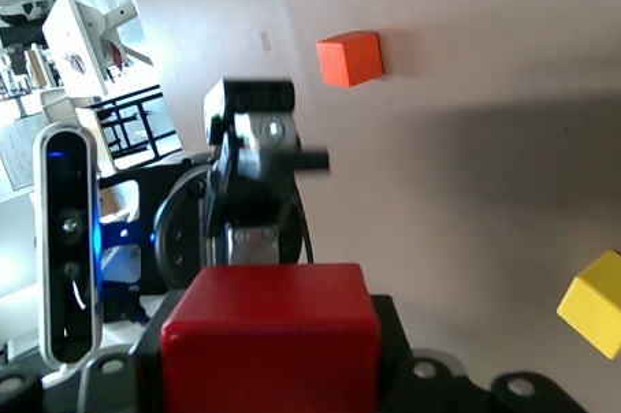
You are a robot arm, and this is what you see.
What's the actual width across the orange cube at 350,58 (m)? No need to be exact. 0.07
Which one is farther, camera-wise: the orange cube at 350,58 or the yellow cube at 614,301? orange cube
